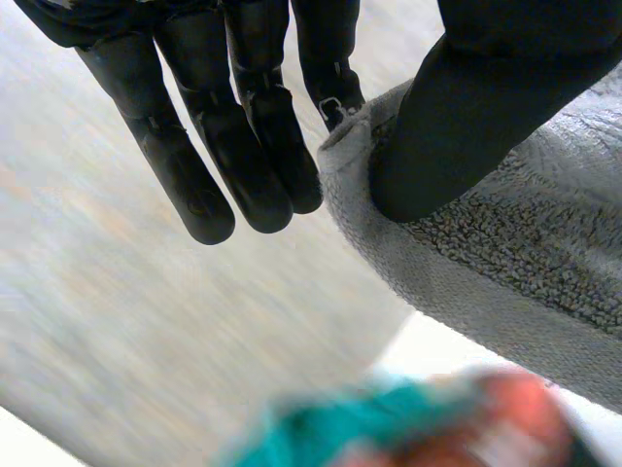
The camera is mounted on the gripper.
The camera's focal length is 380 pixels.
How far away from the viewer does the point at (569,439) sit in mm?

approximately 282mm

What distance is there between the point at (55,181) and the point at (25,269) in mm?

approximately 125mm

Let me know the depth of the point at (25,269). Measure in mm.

approximately 504mm

